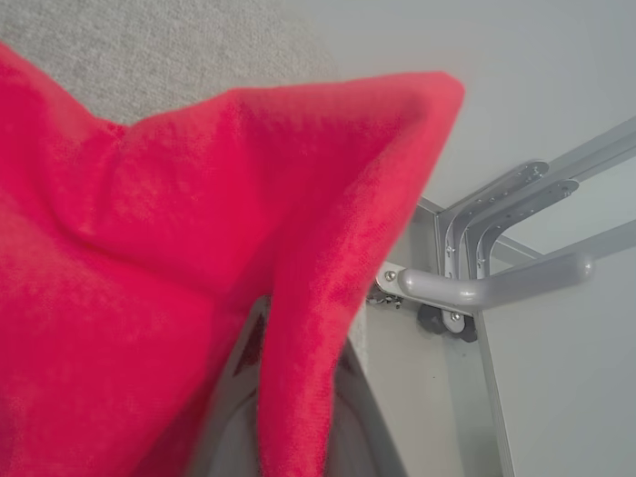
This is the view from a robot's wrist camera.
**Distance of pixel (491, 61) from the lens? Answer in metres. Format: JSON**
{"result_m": 0.542}

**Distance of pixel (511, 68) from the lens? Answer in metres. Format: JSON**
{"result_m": 0.550}

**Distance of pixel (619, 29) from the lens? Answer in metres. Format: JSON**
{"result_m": 0.503}

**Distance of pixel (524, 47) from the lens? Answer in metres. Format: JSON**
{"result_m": 0.527}

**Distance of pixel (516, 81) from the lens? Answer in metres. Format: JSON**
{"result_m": 0.564}

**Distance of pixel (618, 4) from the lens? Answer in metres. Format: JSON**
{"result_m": 0.482}

